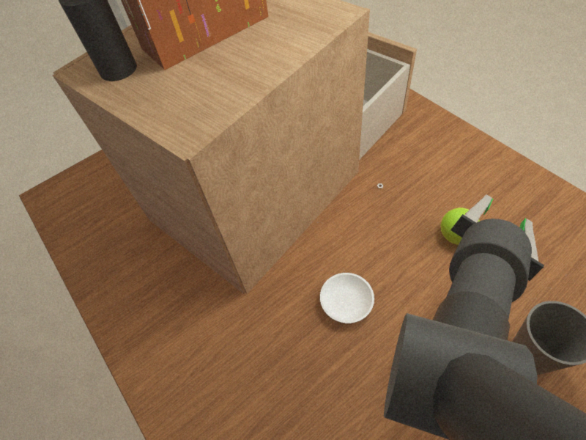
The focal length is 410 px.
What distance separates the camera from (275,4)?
21.43 inches

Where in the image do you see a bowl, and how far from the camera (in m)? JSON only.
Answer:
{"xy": [346, 298], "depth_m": 0.630}

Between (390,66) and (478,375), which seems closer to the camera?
(478,375)

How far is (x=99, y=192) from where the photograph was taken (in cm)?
80.3

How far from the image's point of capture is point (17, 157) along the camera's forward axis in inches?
71.52

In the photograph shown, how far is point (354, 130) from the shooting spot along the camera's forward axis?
0.666m

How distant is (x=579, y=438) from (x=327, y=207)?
0.597 metres

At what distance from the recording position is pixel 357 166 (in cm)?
75.9

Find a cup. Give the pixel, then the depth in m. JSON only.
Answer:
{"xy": [554, 336], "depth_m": 0.547}

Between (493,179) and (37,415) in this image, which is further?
(37,415)

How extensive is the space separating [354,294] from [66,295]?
1.176m

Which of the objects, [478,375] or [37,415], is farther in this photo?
[37,415]

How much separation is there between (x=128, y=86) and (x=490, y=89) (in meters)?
1.761

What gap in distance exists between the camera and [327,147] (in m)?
0.619

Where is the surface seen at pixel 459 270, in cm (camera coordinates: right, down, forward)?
(14.7, 4.4, 35.7)

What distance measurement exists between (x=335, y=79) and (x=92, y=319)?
1.718 feet

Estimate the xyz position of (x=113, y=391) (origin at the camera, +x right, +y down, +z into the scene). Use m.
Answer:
(-0.532, 0.508, 1.204)

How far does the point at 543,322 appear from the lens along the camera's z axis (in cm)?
54.3

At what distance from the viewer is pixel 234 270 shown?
588mm
